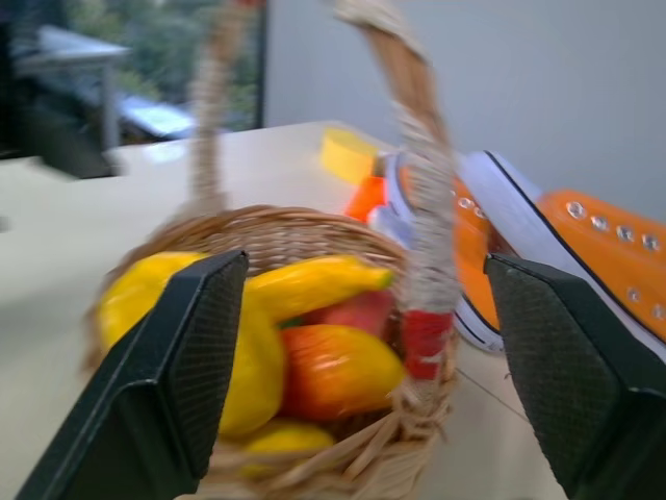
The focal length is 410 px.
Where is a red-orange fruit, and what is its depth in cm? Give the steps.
Location: (339, 366)
Edges: (341, 419), (342, 326)
Span in pixels = sqrt((342 - 341)^2 + (419 - 326)^2) = 93 px
True span ≈ 4.7 cm
Distance = focal length * true span / span in pixels = 410 * 4.7 / 93 = 20.7 cm
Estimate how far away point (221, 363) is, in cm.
8.0
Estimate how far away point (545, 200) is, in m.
0.296
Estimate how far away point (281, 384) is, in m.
0.199
